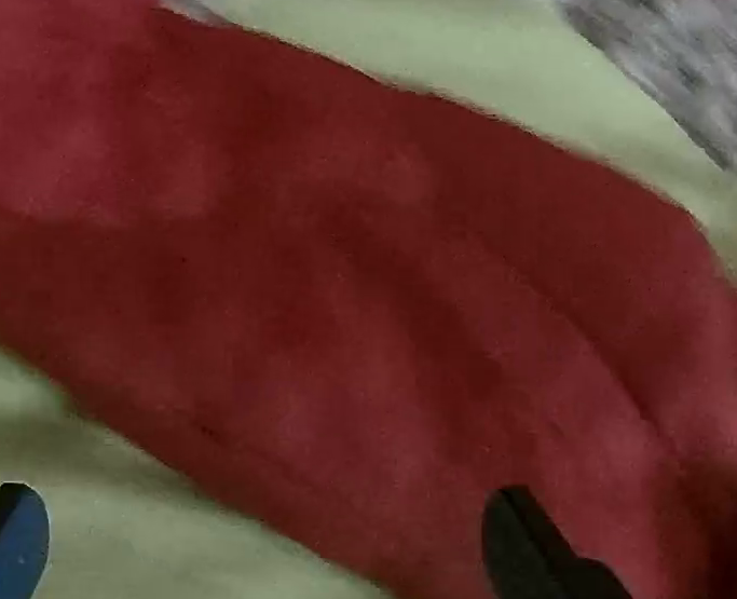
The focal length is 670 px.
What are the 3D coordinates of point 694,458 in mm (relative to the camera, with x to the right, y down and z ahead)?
(103, 48, 186)

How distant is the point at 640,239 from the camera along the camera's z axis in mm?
206

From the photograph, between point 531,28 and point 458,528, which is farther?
point 531,28

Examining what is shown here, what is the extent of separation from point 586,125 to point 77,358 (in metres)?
0.261

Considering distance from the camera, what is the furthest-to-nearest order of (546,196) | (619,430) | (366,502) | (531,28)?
(531,28) → (546,196) → (619,430) → (366,502)

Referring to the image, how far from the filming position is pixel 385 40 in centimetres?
27.7

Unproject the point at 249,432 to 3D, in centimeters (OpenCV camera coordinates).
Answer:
(-2.8, 3.1, 15.3)

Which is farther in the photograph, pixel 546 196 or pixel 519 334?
pixel 546 196

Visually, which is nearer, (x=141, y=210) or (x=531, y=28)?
(x=141, y=210)

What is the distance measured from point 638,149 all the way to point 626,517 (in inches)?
8.36

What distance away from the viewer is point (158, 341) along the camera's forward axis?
0.151 meters

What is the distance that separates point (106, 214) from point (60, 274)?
0.022 meters

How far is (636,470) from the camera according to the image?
0.177m

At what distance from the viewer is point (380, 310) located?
178 millimetres

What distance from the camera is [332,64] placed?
8.63 inches

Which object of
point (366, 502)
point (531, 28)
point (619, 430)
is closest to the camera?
point (366, 502)

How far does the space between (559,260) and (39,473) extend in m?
0.157

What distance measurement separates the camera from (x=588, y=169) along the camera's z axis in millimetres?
216

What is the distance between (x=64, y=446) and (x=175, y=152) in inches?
3.44

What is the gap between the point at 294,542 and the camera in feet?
0.533

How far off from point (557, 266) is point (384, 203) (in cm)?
5.6

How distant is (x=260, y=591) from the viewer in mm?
151

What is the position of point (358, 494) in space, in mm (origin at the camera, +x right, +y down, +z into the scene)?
(-2, 47, 157)
